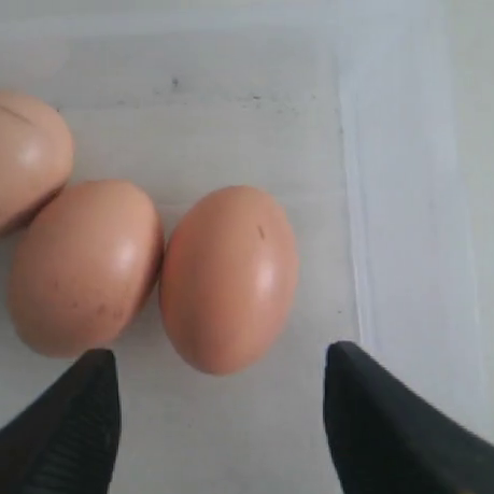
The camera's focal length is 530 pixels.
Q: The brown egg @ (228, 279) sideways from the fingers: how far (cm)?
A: 0.3 cm right.
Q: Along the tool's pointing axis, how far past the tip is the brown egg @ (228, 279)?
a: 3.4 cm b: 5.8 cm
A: a
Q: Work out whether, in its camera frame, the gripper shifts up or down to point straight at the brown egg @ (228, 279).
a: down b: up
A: b
